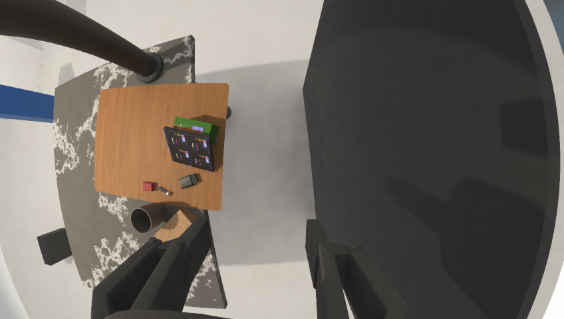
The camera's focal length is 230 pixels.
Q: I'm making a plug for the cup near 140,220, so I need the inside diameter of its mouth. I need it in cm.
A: 6.1 centimetres
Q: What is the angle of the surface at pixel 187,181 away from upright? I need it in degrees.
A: 88°
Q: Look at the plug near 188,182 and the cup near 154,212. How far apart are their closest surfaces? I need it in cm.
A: 7.8 centimetres
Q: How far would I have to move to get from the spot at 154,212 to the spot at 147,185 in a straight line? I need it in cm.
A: 9.2 centimetres
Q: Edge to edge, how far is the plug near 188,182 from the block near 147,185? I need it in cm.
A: 8.3 centimetres
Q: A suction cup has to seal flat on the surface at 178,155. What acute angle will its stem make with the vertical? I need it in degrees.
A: 46°
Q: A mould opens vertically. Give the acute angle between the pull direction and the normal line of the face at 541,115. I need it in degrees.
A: 89°
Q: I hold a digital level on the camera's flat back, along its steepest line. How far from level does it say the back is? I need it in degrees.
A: 2°
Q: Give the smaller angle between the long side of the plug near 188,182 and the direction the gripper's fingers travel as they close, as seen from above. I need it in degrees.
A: 21°
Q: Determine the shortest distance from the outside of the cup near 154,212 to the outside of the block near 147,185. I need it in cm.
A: 3.1 centimetres
